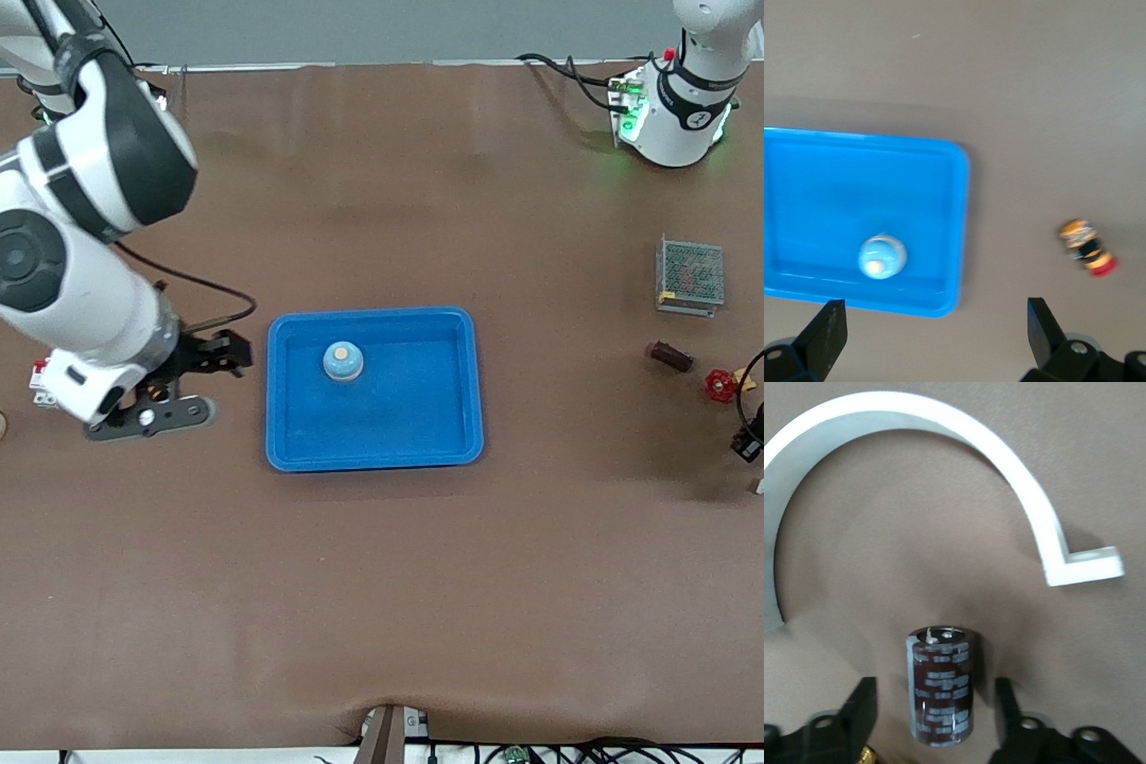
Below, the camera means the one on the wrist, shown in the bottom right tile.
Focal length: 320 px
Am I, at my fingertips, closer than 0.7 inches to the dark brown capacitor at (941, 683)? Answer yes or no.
no
